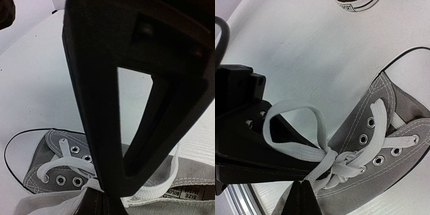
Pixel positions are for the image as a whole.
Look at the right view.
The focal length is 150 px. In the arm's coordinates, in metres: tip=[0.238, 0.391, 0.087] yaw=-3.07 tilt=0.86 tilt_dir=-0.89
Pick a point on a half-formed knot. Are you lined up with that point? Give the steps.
Half-formed knot: pixel (334, 164)
Spot straight below the gripper: (346, 164)
Offset right in the picture: about 0.009 m, after correcting for the viewing angle (in raw pixels, the point is left of the landing spot)
Offset up in the picture: about 0.010 m
Picture right, in the arm's axes = (cos(yaw), sin(yaw)) = (cos(-3.07), sin(-3.07)) = (-0.997, -0.072)
Picture up, in the arm's axes = (-sin(yaw), cos(yaw)) = (0.072, -0.997)
Move = offset right * picture right + offset up * picture up = 0.009 * (-0.997, -0.072) + 0.010 * (0.072, -0.997) = (-0.008, -0.011) m
Goal = tip + move = (0.238, 0.391) + (-0.008, -0.011) = (0.230, 0.380) m
Distance to move = sqrt((-0.008)^2 + (-0.011)^2) = 0.014 m
Lined up (within 0.02 m)? 0.014 < 0.02, so yes
